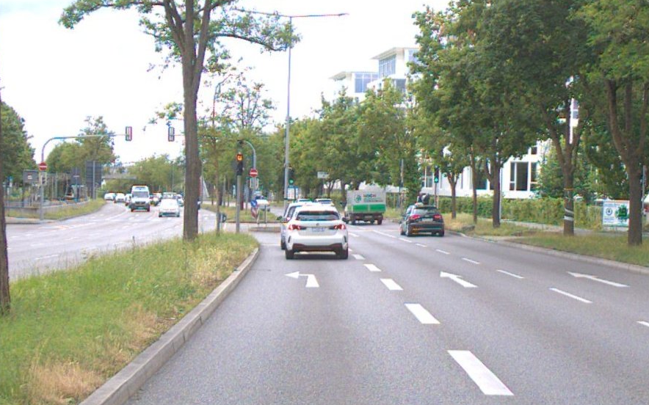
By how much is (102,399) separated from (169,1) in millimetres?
26305

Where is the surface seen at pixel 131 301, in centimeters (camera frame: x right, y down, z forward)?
(-237, 116, 1470)

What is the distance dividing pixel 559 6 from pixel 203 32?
10.9m

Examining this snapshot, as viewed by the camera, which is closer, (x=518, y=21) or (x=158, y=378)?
(x=158, y=378)

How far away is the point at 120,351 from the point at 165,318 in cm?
362

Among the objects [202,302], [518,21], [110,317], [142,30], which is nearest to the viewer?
[110,317]

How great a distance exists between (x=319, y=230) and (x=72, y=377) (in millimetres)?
24402

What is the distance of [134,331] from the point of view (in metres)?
12.4

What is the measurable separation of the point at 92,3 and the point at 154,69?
2.58m

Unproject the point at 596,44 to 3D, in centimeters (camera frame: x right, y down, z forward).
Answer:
(735, -408, 3180)

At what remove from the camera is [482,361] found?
1191 cm

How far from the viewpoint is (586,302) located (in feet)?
62.7

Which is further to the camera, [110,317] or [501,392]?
[110,317]

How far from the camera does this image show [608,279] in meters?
24.3

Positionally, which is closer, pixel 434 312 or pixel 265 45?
pixel 434 312

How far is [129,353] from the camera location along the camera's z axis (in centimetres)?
1112

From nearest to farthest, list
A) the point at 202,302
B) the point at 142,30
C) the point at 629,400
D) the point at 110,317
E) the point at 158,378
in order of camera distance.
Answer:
the point at 629,400, the point at 158,378, the point at 110,317, the point at 202,302, the point at 142,30

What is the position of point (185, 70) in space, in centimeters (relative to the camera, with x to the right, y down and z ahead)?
(-387, -353, 3321)

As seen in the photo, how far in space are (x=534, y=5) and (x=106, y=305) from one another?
68.7 feet

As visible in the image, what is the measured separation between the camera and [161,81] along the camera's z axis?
34.5 m

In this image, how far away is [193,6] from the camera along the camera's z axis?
33265mm

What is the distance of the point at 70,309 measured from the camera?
13564 millimetres

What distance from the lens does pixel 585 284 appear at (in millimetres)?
23346
